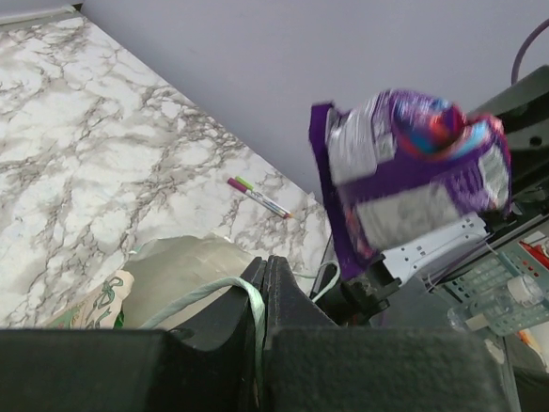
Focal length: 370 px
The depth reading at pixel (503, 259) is 32.0 inches.
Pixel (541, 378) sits 54.5 inches from the camera.
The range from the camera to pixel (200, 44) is 31.5 inches.
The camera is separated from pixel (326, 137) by 10.0 inches.
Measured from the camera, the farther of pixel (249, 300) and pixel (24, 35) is pixel (24, 35).
